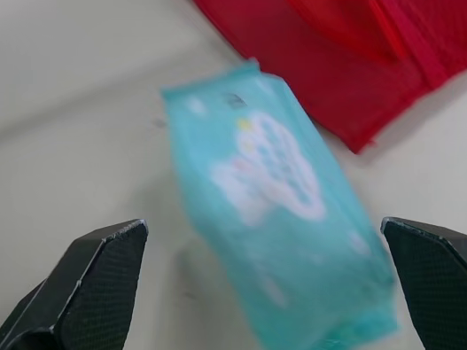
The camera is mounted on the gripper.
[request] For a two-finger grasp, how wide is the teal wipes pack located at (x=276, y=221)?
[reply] 4.7 cm
